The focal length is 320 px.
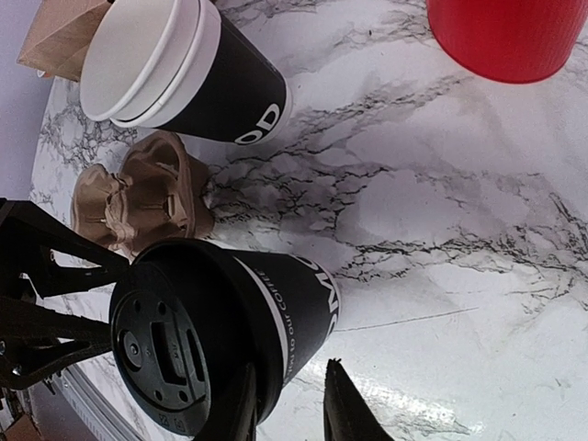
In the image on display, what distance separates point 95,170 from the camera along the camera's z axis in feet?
0.906

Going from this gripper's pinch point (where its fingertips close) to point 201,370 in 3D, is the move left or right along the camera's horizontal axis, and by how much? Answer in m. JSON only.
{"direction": "left", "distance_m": 0.028}

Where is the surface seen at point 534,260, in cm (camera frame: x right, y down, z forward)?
(14.1, 2.4, 14.2)

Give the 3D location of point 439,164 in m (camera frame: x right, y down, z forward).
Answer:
(0.091, -0.031, 0.172)

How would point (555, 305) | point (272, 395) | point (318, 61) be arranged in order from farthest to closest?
point (318, 61)
point (555, 305)
point (272, 395)

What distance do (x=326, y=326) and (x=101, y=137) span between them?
0.373 metres

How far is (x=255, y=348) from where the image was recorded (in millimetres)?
94

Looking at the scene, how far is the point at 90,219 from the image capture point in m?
0.313

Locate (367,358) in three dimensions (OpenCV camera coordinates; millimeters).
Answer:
(52, 91, 187)

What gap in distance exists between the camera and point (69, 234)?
15.2cm

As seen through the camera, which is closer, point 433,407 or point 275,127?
point 433,407

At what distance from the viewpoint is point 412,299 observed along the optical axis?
17.6 centimetres

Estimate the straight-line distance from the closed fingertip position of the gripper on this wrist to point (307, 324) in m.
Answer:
0.032

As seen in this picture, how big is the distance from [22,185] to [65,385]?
0.455 m

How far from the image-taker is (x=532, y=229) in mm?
143

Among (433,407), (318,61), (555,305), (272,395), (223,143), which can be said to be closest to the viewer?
(272,395)

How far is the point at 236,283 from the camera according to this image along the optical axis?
0.101m

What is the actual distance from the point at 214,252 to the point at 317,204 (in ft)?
0.372

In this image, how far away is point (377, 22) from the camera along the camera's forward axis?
19.3 centimetres

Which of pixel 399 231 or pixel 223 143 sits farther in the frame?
pixel 223 143

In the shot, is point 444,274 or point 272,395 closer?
point 272,395

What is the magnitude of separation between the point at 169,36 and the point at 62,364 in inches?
6.45

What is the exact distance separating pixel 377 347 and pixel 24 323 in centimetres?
19.4

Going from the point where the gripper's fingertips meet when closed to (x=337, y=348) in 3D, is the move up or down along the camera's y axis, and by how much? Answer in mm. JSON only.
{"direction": "down", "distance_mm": 35}

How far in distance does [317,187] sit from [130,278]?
0.444 feet

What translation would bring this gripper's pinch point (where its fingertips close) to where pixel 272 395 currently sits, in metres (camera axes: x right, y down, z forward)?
(-0.006, 0.008, 0.002)

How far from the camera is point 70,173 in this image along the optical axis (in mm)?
409
